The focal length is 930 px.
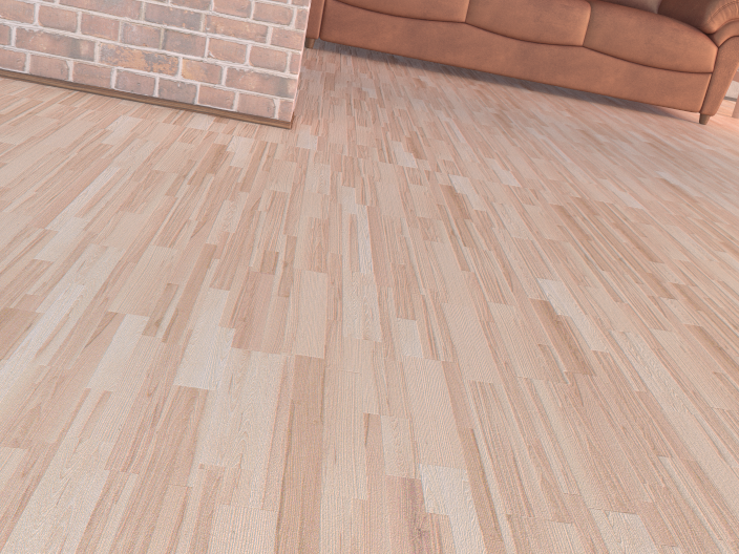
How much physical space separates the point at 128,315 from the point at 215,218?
46cm

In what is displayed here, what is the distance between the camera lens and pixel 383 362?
118cm

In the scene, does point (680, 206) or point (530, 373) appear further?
point (680, 206)

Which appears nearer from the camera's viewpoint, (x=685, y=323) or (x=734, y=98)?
(x=685, y=323)

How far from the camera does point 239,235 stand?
5.07ft

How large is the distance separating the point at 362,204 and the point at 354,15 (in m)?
2.54

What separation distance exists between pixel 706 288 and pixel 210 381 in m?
1.11

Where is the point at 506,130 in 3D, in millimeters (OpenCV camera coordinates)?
(461, -493, 3121)

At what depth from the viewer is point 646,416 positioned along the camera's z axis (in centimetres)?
117

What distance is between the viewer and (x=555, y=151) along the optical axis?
2913mm

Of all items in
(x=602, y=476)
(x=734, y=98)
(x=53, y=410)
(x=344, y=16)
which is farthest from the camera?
(x=734, y=98)

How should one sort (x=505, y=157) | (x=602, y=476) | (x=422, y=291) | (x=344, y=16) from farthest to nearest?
(x=344, y=16)
(x=505, y=157)
(x=422, y=291)
(x=602, y=476)

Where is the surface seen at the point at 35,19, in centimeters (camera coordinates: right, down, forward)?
(-83, -64, 234)

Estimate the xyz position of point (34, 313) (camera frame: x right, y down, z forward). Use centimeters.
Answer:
(-40, 4, 113)

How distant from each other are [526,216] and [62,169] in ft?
3.16

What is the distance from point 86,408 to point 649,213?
67.4 inches

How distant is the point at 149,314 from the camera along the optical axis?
1186mm

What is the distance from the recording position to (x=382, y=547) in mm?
814

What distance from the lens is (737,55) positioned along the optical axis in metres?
4.31

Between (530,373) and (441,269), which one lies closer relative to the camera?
(530,373)

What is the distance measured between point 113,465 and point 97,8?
1.76m

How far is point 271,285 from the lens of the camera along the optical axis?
1357 mm

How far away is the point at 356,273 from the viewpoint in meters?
1.48
